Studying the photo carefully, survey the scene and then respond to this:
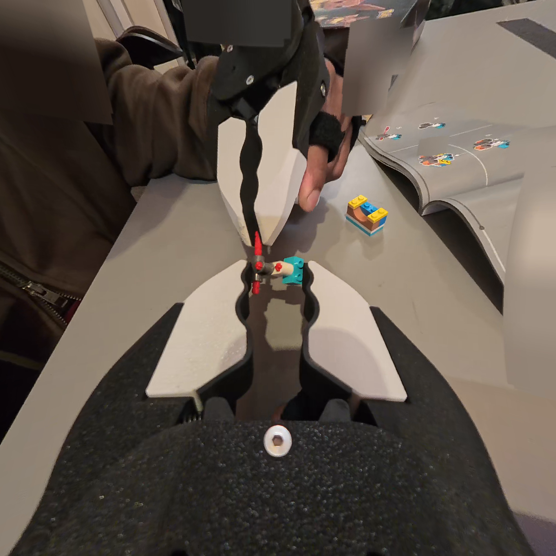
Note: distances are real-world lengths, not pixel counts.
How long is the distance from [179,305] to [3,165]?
222 millimetres

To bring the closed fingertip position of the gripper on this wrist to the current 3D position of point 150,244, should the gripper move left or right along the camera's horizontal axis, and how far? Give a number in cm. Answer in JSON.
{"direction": "left", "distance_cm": 13.7}

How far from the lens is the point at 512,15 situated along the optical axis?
1.433 feet

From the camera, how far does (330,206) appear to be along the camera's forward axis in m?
0.242

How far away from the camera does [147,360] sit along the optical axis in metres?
0.070

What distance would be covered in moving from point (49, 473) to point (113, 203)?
261mm

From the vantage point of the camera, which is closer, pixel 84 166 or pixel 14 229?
pixel 14 229

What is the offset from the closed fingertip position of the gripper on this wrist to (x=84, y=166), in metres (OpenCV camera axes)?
(-0.207, -0.112, 0.105)

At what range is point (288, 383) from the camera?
157 mm

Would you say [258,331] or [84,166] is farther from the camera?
[84,166]

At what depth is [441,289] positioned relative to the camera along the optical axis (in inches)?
6.96

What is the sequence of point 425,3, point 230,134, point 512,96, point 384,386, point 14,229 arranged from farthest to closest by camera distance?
point 425,3 → point 512,96 → point 14,229 → point 230,134 → point 384,386

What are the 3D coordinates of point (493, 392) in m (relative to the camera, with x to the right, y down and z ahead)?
(0.127, 0.068, 0.138)

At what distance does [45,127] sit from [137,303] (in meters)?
0.183

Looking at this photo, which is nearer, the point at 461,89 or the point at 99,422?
the point at 99,422

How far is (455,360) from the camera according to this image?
5.91 inches

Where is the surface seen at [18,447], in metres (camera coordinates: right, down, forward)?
(-0.178, 0.116, 0.160)

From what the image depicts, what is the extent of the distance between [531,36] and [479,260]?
0.496 metres

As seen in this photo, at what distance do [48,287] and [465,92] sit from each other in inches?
21.49

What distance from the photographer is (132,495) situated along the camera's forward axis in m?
0.042

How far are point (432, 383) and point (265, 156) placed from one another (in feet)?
0.445

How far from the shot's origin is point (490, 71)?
1.116 feet

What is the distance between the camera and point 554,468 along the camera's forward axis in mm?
117

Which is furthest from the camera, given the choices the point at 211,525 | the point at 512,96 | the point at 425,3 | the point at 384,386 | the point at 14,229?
the point at 425,3

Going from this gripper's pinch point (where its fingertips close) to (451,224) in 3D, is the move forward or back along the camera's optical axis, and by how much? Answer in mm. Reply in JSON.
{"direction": "forward", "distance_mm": 62}

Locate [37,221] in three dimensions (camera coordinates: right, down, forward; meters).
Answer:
(-0.211, -0.049, 0.205)

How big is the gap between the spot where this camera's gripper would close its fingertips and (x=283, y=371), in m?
0.075
